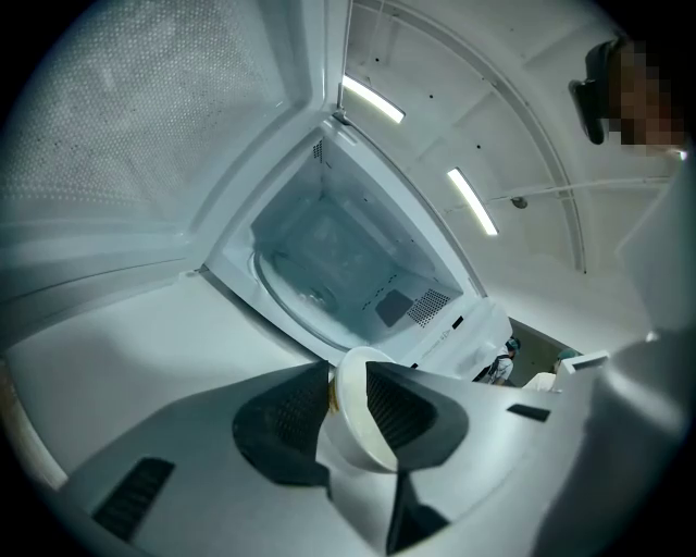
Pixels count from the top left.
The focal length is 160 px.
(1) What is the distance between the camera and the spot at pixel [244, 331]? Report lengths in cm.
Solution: 16.3
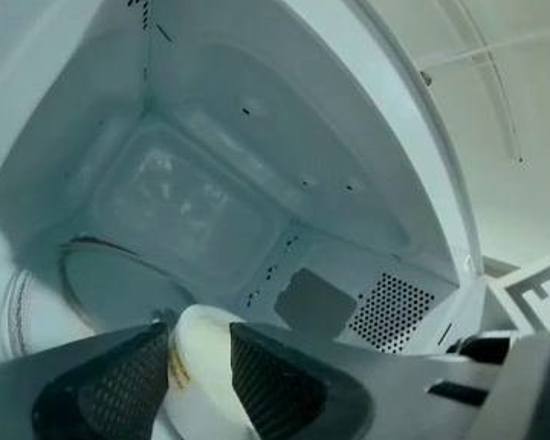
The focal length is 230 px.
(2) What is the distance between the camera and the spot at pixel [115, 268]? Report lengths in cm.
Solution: 19.1
